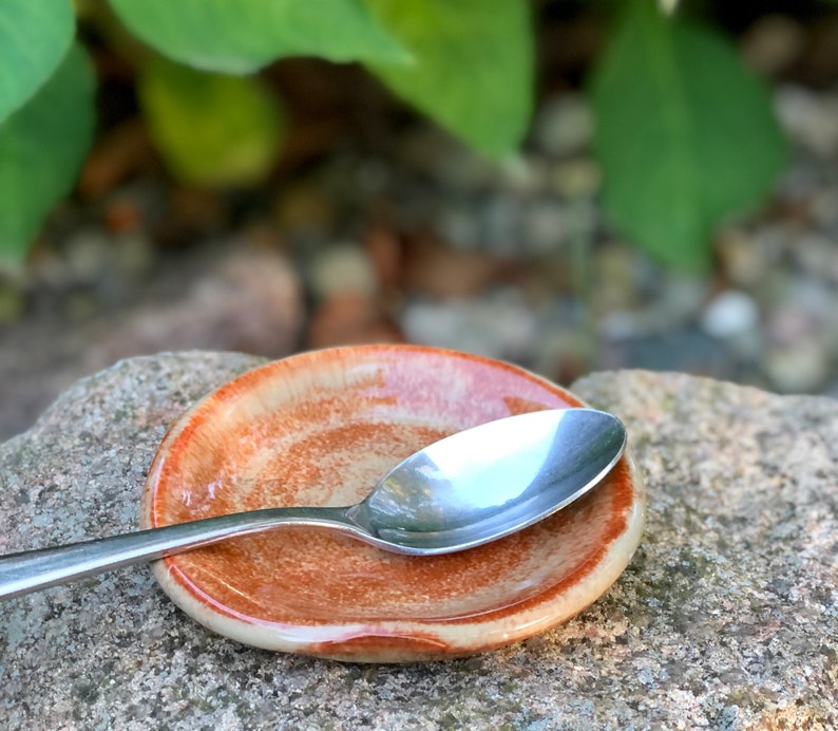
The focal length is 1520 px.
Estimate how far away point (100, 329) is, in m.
0.51
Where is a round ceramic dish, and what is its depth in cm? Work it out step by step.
Location: (339, 464)
Edge pixels: (149, 481), (634, 544)
Size in the image = √((634 - 149)² + (544 - 481)²) = 489 px
True size ≈ 10.8 cm
Depth = focal length × true size / size in the image = 1520 × 10.8 / 489 = 33.6 cm
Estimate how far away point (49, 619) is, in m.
0.34
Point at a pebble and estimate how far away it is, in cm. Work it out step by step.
Location: (342, 272)
Edge pixels: (308, 274), (375, 272)
Size in the image = √((375 - 308)² + (274 - 272)²) = 67 px
True size ≈ 2.5 cm
Depth = focal length × true size / size in the image = 1520 × 2.5 / 67 = 56.7 cm
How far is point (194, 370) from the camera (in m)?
0.38
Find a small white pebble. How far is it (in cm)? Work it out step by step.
Location: (730, 315)
Edge pixels: (701, 324), (757, 306)
Size in the image = √((757 - 701)² + (324 - 306)²) = 59 px
True size ≈ 2.2 cm
Depth = focal length × true size / size in the image = 1520 × 2.2 / 59 = 56.7 cm
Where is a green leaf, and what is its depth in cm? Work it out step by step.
Location: (211, 124)
Edge pixels: (139, 82), (274, 160)
Size in the image = √((274 - 139)² + (160 - 82)²) = 156 px
True size ≈ 5.5 cm
Depth = focal length × true size / size in the image = 1520 × 5.5 / 156 = 53.6 cm
